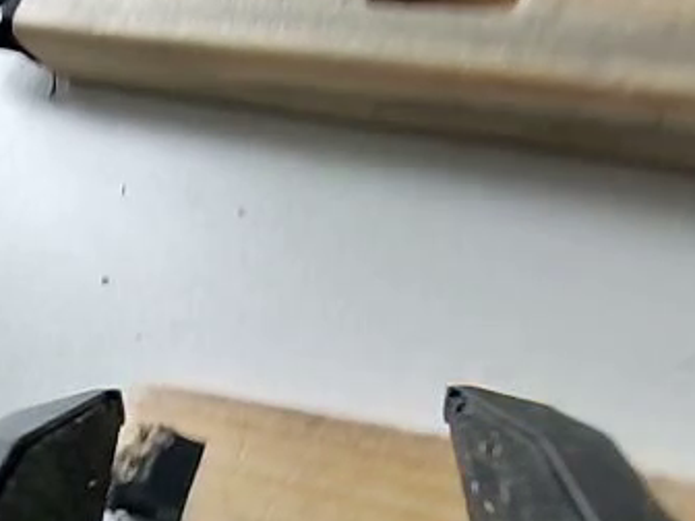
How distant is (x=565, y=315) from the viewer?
0.115m

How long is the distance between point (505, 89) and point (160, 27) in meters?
0.079

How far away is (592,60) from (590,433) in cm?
7.1

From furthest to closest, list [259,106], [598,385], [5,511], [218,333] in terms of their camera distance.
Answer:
[259,106] > [218,333] > [598,385] > [5,511]

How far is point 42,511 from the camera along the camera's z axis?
0.219 feet

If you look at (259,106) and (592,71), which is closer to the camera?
(592,71)

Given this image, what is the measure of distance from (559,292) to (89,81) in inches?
5.32

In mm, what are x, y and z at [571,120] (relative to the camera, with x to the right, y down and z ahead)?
(41, -25, 125)

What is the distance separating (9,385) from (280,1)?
10.5 cm

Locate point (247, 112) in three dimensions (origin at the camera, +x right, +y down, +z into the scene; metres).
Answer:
(-0.025, -0.035, 0.159)

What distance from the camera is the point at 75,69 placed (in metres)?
0.175

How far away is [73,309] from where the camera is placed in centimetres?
14.4

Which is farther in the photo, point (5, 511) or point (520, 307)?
point (520, 307)

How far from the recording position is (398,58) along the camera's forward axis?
0.131m

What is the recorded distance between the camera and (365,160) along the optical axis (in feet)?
0.474

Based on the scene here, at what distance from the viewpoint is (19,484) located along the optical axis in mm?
63

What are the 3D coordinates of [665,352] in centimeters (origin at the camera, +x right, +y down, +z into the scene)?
(5.4, 1.6, 11.0)

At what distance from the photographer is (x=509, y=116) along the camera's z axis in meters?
0.130

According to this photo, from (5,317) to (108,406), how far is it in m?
0.073

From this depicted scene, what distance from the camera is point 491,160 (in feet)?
0.449

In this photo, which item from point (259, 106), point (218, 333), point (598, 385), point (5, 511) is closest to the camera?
point (5, 511)

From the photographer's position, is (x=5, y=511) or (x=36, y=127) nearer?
(x=5, y=511)

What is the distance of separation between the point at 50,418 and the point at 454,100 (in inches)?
3.75
